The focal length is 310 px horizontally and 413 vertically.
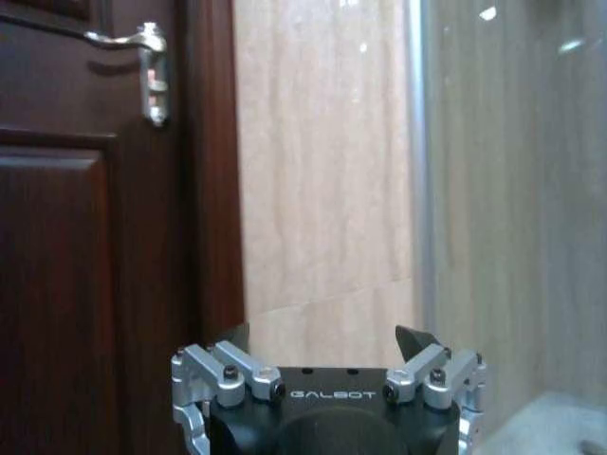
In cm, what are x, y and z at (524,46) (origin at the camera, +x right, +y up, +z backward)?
(85.6, 53.1, -120.6)

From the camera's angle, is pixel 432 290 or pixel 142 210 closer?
pixel 142 210

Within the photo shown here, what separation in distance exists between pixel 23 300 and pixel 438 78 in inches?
38.69

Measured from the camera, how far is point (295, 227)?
64.7 cm

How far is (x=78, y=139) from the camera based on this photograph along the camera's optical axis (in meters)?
0.541

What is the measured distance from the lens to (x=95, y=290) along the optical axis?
21.76 inches

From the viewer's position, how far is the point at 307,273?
0.660m

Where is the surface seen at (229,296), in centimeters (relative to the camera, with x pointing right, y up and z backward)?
(-13.5, -8.9, -55.4)

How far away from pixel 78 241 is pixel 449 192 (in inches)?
35.28

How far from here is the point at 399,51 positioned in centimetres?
81.8

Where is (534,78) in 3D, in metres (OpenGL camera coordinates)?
(0.925, 0.455, -1.248)

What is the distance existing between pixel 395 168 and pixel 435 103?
186 millimetres

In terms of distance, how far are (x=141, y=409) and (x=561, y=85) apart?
1631mm

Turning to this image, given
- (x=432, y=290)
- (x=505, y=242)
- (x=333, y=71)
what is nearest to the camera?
(x=333, y=71)

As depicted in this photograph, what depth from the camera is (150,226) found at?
59.5cm

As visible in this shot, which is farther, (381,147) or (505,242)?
(505,242)

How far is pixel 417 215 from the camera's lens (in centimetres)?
82.0

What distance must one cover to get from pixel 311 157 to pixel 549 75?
1207mm

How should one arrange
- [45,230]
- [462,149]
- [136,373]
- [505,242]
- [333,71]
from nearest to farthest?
[45,230] < [136,373] < [333,71] < [462,149] < [505,242]

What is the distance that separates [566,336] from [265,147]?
1324 millimetres

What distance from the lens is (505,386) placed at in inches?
41.94

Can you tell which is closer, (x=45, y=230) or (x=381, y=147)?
(x=45, y=230)

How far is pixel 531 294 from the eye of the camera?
118.4 centimetres
